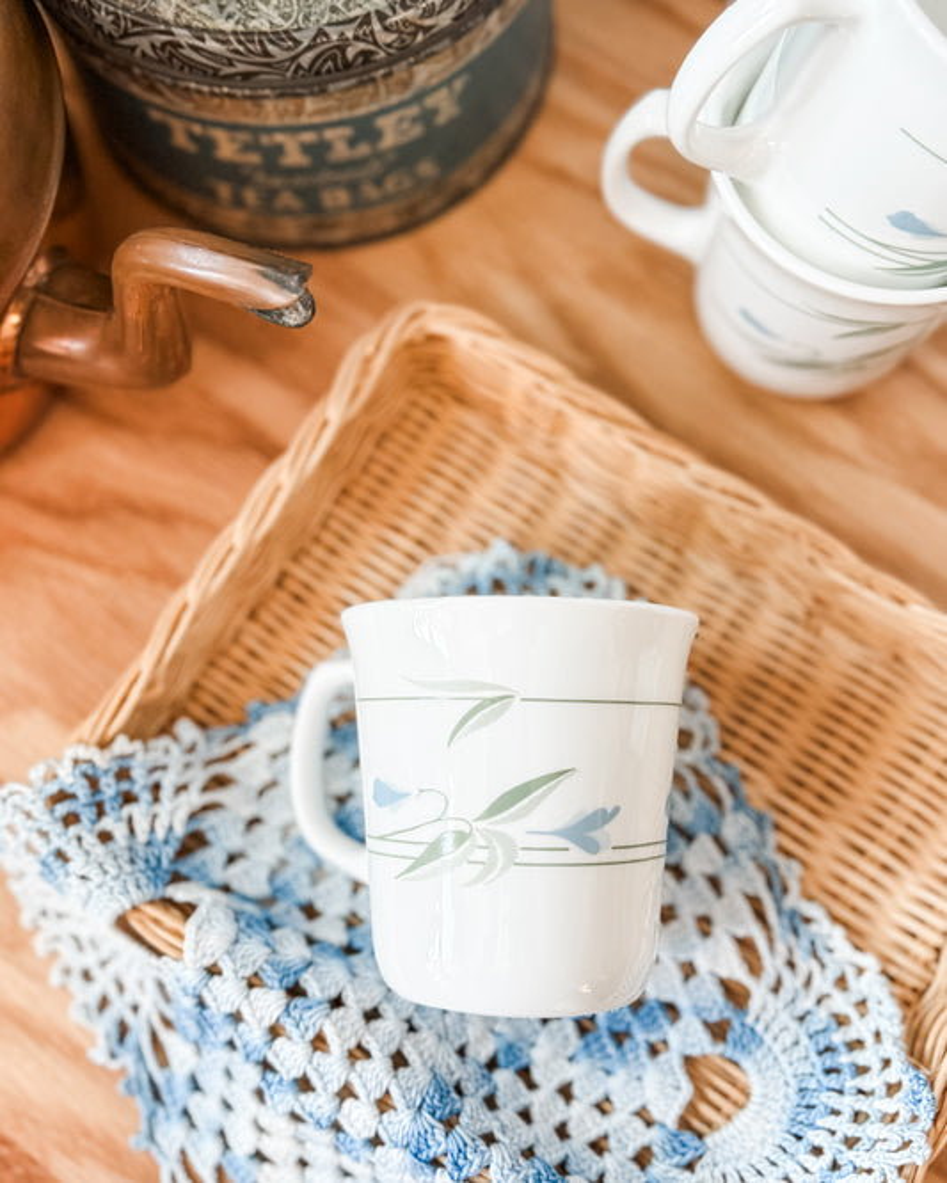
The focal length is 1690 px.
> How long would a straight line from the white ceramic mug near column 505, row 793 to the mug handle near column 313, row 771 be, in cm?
6.5 cm
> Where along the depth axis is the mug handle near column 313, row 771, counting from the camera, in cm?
41.1 cm
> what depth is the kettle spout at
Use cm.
38.5 cm
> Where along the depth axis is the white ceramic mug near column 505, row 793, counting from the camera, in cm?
36.5 cm
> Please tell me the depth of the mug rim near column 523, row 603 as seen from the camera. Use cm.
36.4 cm
